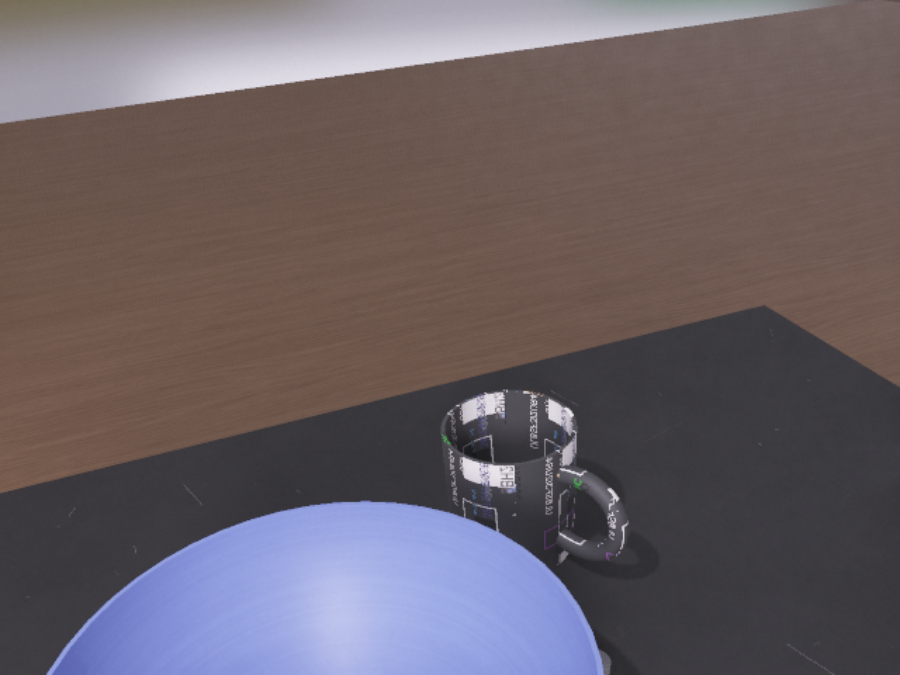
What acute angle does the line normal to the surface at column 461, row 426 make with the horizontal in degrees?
1
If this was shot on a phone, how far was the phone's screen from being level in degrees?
62
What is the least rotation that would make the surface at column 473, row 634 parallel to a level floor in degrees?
58
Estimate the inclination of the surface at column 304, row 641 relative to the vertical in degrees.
36
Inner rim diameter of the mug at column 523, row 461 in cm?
6.6
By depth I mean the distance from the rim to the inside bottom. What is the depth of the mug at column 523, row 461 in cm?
7.2
